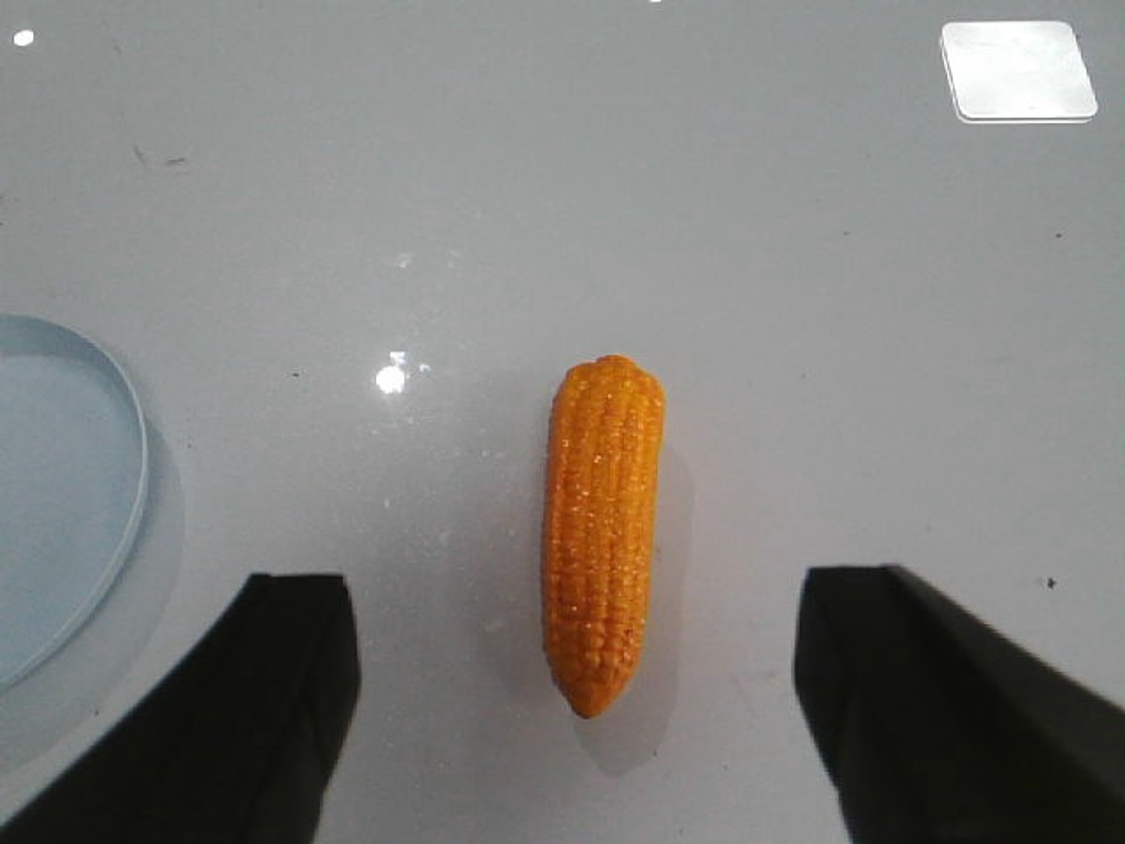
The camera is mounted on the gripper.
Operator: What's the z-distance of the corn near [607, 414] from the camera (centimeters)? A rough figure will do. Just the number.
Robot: 34
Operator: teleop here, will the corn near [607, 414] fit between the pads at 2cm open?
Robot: nope
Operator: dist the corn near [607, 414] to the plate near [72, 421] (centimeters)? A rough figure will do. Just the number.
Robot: 25
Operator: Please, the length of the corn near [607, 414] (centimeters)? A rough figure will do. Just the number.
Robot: 14
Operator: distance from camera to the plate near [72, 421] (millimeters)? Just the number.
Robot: 395
